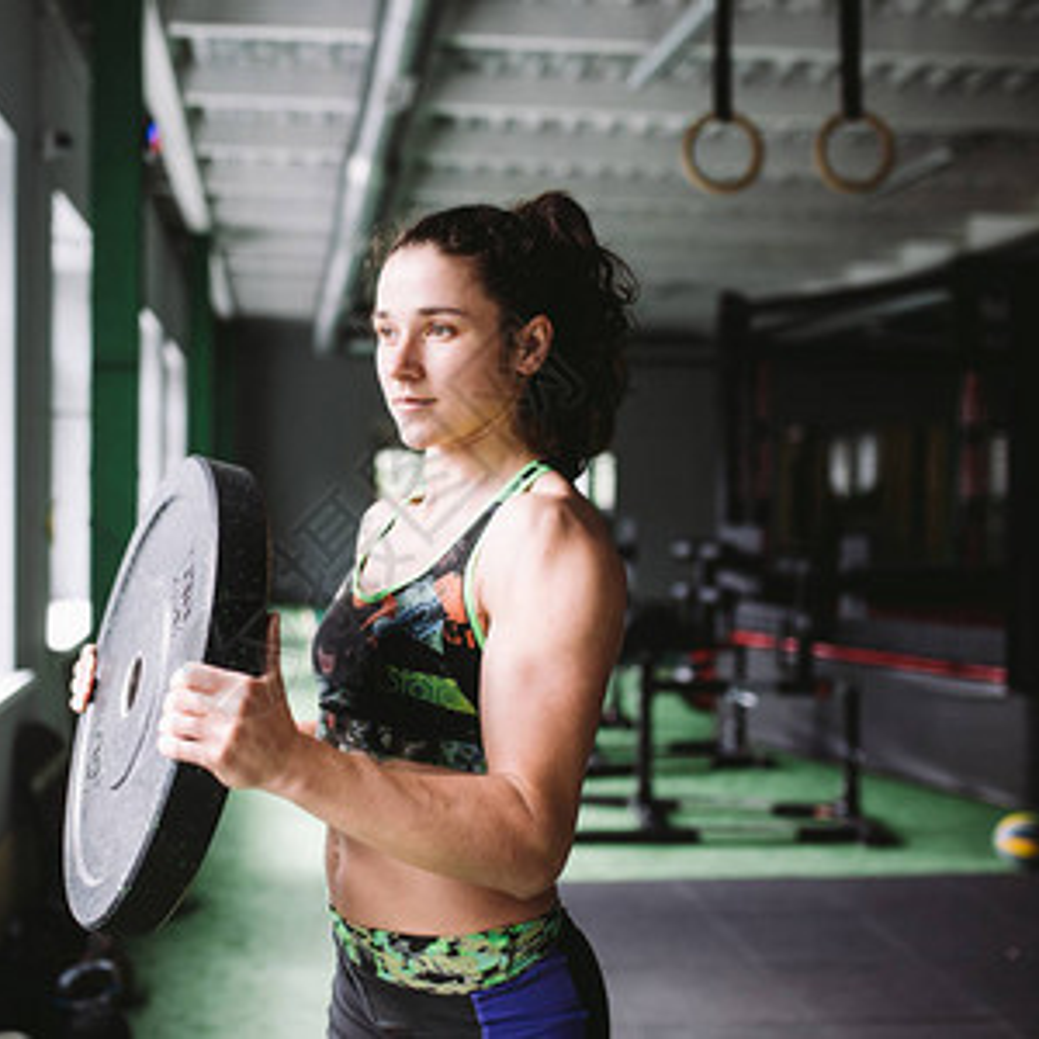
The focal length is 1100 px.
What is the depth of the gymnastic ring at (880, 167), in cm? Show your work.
Endpoints: (813, 152), (897, 152)
Physical span: about 30.3 cm
Apparent span = 897 - 813 = 84 px
Depth = focal length * physical span / apparent span = 1100 * 30.3 / 84 = 396.8 cm
